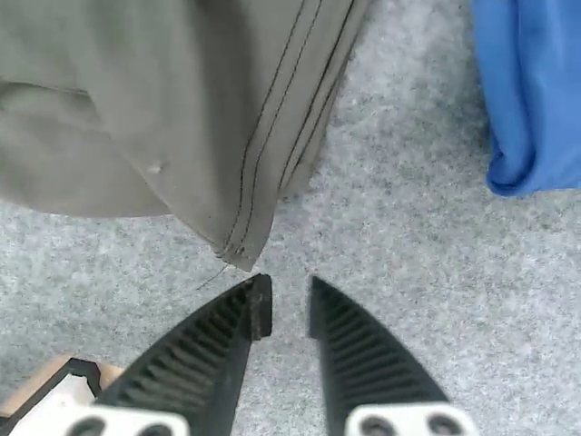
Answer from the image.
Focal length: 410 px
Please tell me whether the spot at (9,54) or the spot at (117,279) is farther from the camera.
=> The spot at (117,279) is further.
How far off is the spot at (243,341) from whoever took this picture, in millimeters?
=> About 110 millimeters from the camera.
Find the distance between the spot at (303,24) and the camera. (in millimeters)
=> It's roughly 167 millimeters from the lens.
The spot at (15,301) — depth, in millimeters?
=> The camera is 204 millimeters from the spot at (15,301).
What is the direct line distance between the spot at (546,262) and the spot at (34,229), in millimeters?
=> The distance is about 252 millimeters.
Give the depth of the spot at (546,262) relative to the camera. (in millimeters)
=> Close to 211 millimeters.
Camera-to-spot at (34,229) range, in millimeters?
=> About 192 millimeters.
